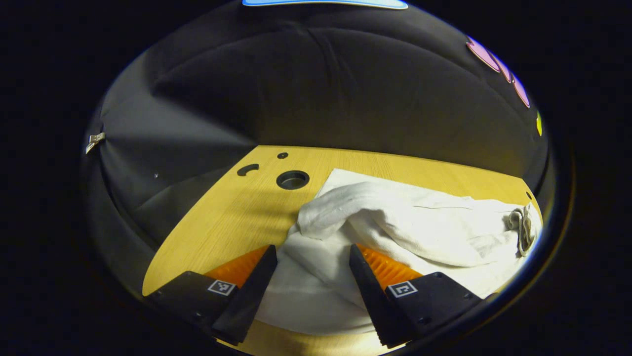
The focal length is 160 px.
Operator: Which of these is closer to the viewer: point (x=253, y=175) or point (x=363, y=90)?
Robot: point (x=363, y=90)
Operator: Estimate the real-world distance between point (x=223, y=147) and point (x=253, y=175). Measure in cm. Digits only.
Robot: 14.7
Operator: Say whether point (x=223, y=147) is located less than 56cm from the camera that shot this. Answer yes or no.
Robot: Yes.
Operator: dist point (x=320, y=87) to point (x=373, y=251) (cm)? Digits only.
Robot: 26.4
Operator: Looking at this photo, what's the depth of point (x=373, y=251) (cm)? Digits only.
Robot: 12.5
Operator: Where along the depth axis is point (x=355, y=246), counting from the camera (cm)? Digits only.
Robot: 13.1
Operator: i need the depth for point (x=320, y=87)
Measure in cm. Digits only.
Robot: 21.3
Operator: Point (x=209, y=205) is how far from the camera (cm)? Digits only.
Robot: 20.6
